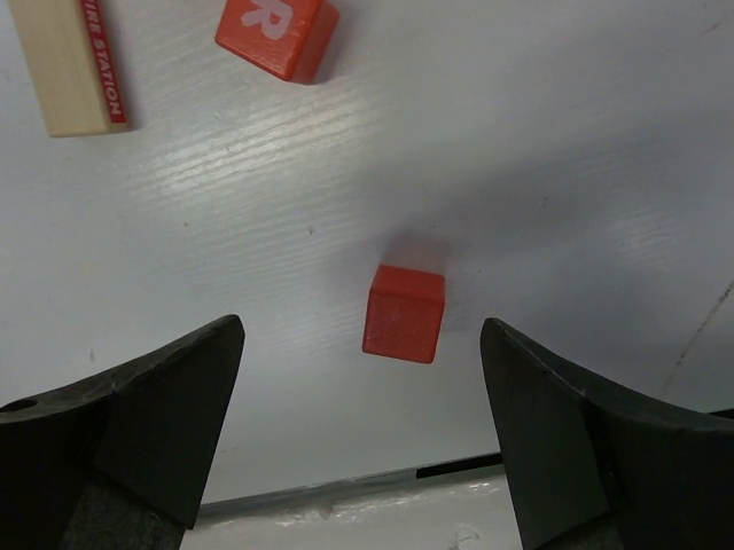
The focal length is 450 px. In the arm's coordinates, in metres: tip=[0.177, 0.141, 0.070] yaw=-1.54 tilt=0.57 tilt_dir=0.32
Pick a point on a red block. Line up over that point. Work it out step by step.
Red block: pixel (406, 303)
Going straight down, the gripper lands at: (375, 297)
Error right in the image ≈ 0.012 m
Error up in the image ≈ -0.002 m
Image right, in the arm's axes = (cos(yaw), sin(yaw)) = (cos(-1.54), sin(-1.54)) = (0.031, -1.000)
Image up, in the arm's axes = (-sin(yaw), cos(yaw)) = (1.000, 0.031)
Move = error right * image right + error up * image up = 0.012 * (0.031, -1.000) + (-0.002) * (1.000, 0.031) = (-0.002, -0.012) m
Goal = tip + move = (0.177, 0.141) + (-0.002, -0.012) = (0.175, 0.129) m
Distance to move = sqrt((-0.002)^2 + (-0.012)^2) = 0.012 m
Already lined up (within 0.02 m)? 0.012 < 0.02, so yes
